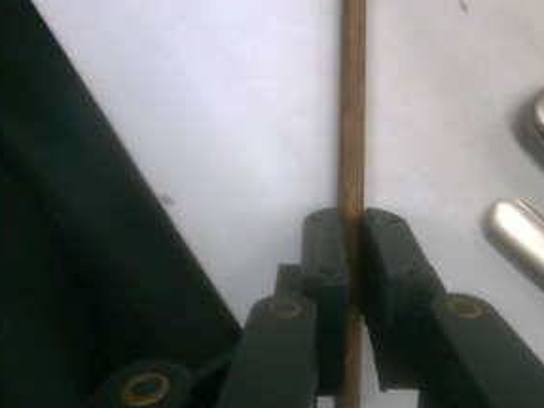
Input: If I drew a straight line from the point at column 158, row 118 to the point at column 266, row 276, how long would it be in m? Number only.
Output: 0.051
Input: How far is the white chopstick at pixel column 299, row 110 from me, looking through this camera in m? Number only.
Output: Not found
